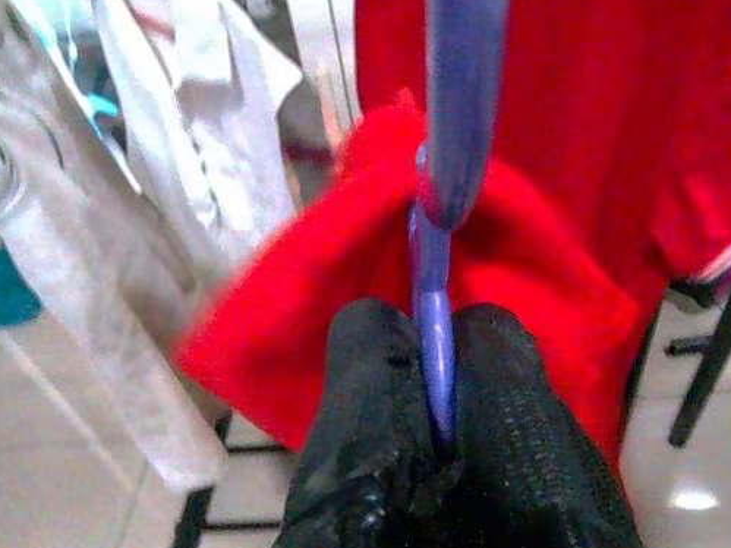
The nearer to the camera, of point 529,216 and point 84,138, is point 529,216.
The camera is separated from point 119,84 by 53.1 centimetres.
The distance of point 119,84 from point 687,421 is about 89.0 centimetres.
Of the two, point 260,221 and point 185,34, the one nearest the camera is point 185,34.
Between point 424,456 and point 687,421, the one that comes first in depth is point 424,456.
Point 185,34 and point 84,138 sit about 23.3 centimetres from each other.
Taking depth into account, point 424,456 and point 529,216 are 6.2 centimetres apart.
